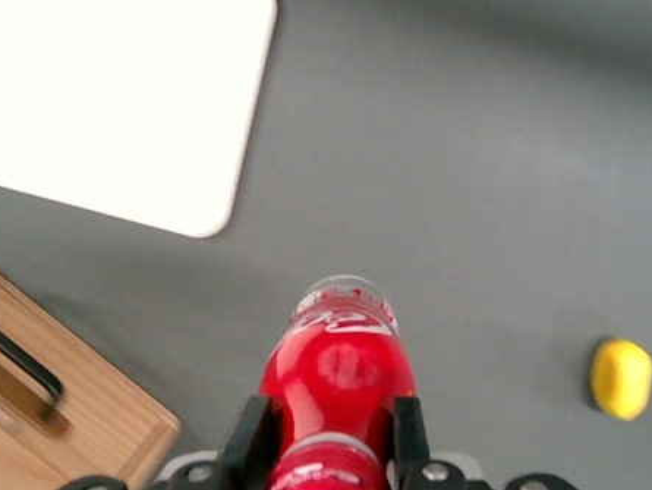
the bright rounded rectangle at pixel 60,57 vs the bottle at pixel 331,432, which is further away the bright rounded rectangle
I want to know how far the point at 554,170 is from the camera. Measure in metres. 0.562 m
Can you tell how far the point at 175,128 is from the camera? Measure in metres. 0.573 m
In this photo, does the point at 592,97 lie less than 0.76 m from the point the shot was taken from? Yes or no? yes
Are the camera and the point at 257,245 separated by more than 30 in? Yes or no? no
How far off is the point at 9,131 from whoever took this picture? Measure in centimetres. 58.2 cm
